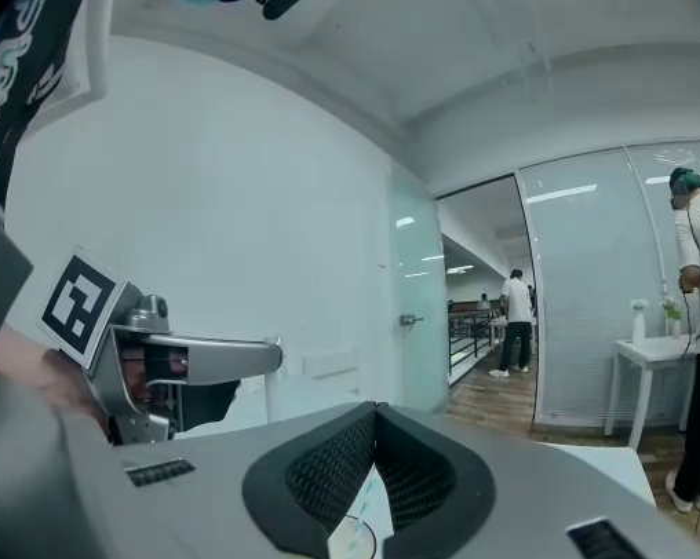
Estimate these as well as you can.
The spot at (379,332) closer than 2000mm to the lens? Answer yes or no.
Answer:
yes
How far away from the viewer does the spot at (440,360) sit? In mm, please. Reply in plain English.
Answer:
The depth of the spot at (440,360) is 1690mm.
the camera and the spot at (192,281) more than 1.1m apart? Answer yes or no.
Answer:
no
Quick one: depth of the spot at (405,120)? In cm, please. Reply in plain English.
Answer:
The spot at (405,120) is at a depth of 214.5cm.
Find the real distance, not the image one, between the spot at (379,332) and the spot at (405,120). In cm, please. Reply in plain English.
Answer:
The direct distance between the spot at (379,332) and the spot at (405,120) works out to 246.1cm.
